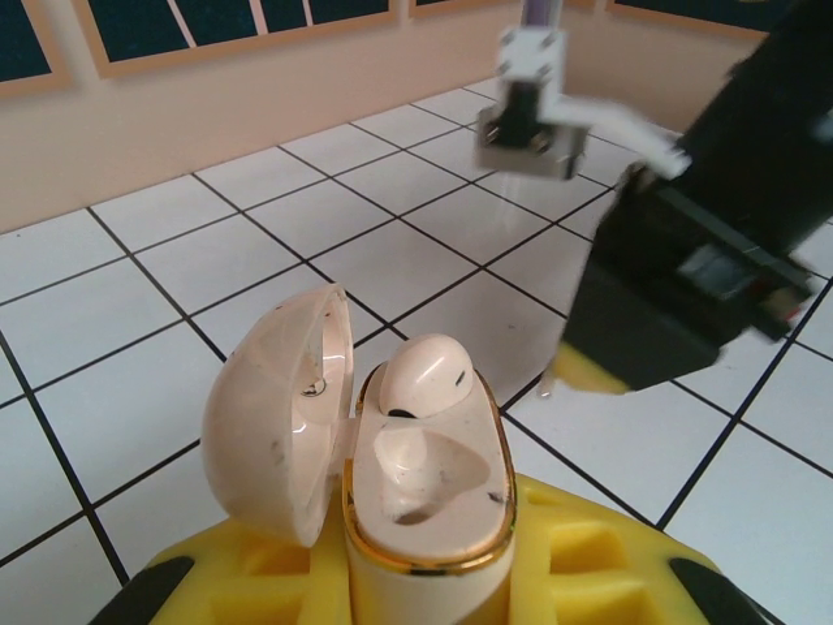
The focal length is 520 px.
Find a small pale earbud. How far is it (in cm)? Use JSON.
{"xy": [430, 374], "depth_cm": 8.2}
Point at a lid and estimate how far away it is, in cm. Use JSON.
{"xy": [279, 400], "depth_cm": 5.9}
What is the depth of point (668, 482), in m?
0.273
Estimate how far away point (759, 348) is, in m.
0.350
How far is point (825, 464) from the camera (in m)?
0.284
